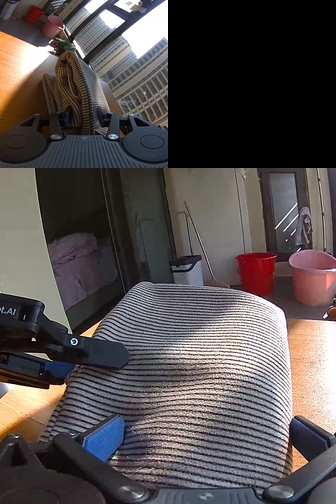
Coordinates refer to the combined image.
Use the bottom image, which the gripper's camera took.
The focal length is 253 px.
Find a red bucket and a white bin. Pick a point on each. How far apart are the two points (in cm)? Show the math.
Red bucket: pixel (255, 271), depth ≈ 195.4 cm
White bin: pixel (187, 269), depth ≈ 178.1 cm
Difference across the image ≈ 54.2 cm
Depth difference = 195.4 - 178.1 = 17.3 cm
Distance = sqrt(difference across the image^2 + depth difference^2) = sqrt(54.2^2 + 17.3^2) = 56.9 cm
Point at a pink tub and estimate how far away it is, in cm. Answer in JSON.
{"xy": [315, 280], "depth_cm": 164.3}
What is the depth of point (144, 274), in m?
1.592
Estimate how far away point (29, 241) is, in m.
0.596
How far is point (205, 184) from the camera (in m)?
1.811
